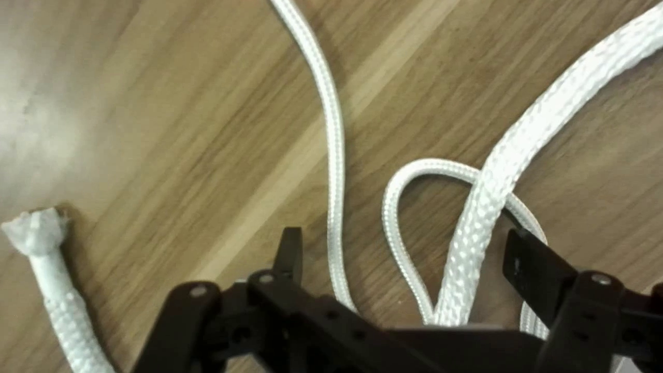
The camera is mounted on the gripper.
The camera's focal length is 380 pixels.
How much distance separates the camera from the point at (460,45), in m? 0.141 meters.
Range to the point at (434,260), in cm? 16.9 centimeters.
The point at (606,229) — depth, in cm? 16.5 centimeters.
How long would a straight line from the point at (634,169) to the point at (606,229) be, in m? 0.028 meters.
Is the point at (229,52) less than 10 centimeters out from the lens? Nope.
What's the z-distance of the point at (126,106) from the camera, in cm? 14.9 centimeters.
